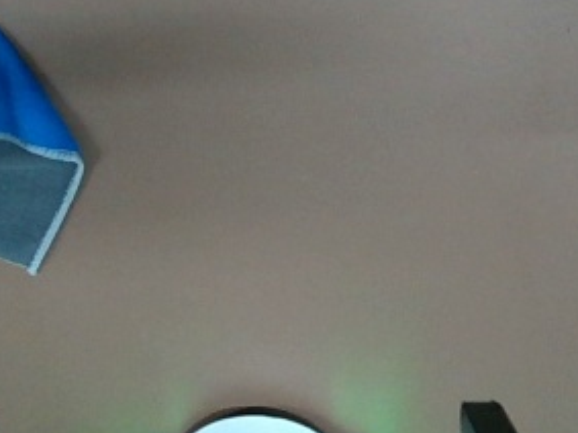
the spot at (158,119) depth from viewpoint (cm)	52
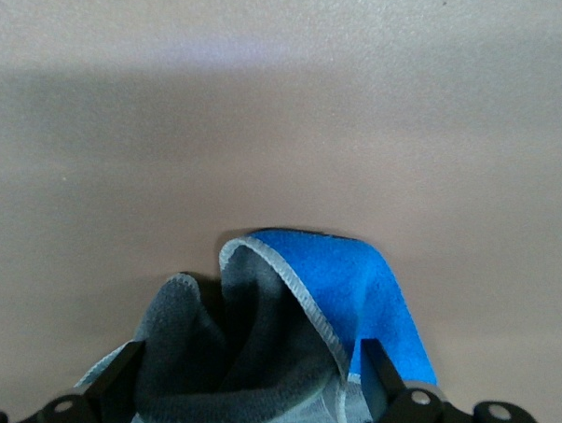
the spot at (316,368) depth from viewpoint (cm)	13
